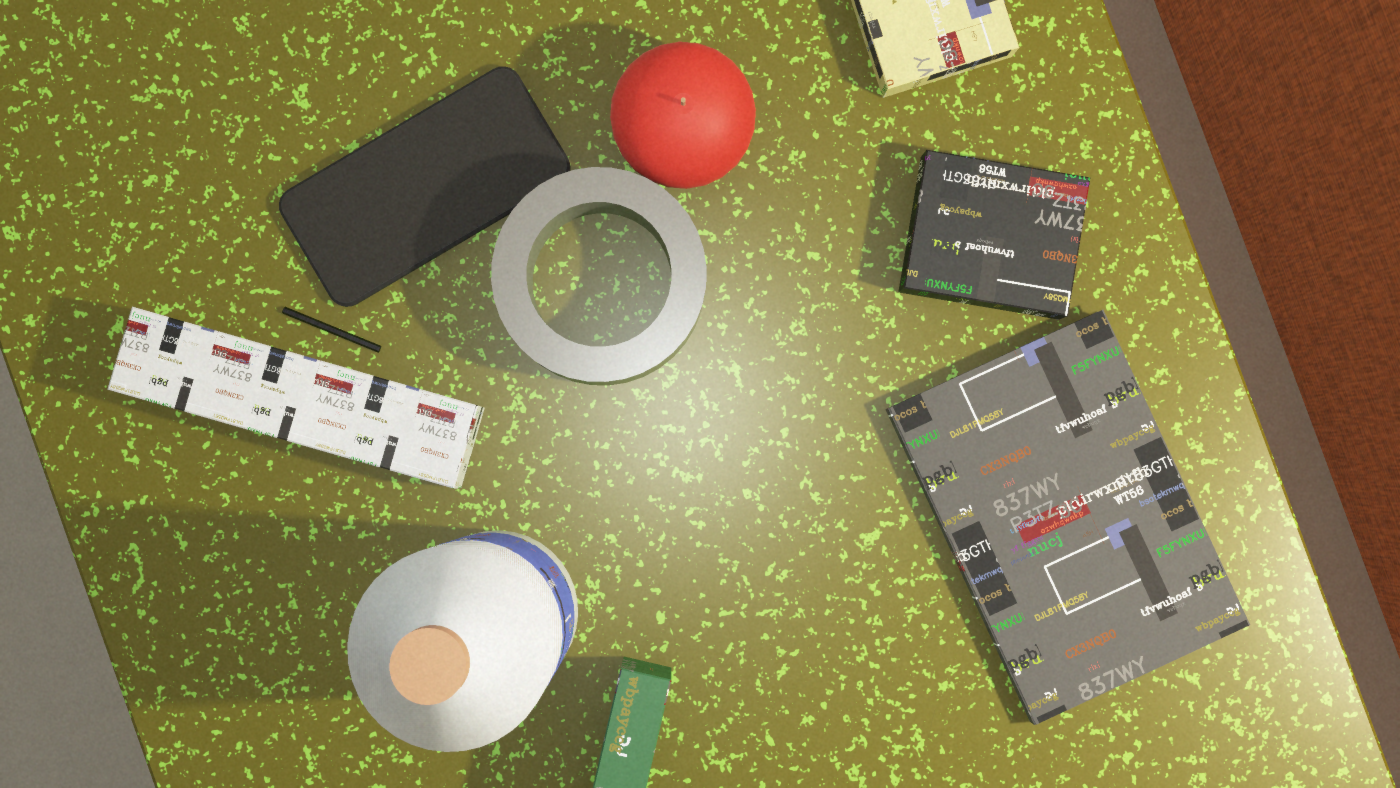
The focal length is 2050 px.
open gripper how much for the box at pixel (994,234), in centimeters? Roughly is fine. 9cm
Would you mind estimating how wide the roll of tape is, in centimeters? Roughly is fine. 11cm
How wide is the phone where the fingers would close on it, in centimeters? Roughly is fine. 7cm
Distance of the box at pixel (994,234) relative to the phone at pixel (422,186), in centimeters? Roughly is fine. 31cm
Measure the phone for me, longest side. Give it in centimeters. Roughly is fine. 15cm
